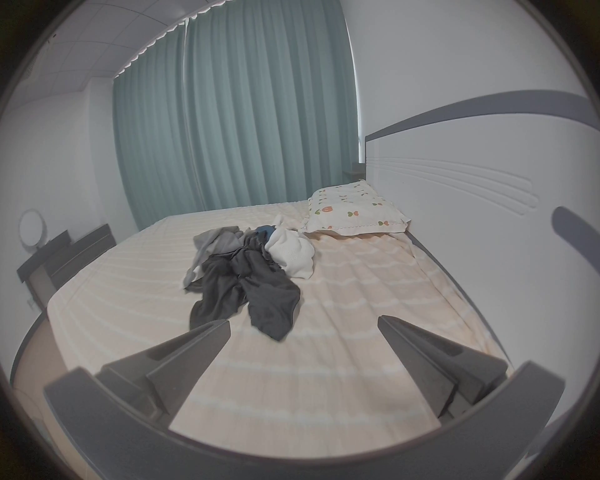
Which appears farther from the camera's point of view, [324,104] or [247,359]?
[324,104]

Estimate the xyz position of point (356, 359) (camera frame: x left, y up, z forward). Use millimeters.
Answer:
(-100, -207, 236)

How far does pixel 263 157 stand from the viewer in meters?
1.45

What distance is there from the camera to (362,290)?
38.1 centimetres

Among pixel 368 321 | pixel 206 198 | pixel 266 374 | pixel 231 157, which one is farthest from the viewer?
pixel 206 198

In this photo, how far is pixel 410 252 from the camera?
48.0 centimetres

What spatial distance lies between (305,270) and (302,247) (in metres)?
0.07

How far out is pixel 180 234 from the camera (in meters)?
0.90

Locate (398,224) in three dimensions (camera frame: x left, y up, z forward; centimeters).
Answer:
(-39.6, 6.4, 58.1)

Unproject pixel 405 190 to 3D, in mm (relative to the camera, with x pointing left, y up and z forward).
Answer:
(-424, 198, 563)

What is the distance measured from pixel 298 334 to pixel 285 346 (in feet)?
0.12

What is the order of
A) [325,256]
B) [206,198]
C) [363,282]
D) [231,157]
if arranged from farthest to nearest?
[206,198]
[231,157]
[325,256]
[363,282]

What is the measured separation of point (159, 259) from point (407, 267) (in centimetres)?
102.2

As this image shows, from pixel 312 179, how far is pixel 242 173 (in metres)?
0.72

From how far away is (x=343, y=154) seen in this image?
139.8 cm

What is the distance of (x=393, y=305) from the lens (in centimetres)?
32.6

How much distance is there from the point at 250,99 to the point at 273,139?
0.46 m

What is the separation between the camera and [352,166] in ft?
4.62

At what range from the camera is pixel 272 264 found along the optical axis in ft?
1.58

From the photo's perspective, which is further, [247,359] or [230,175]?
[230,175]

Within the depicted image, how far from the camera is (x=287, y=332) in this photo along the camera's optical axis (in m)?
0.30

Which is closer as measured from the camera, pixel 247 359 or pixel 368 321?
pixel 247 359

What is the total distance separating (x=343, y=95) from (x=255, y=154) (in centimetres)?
98.6
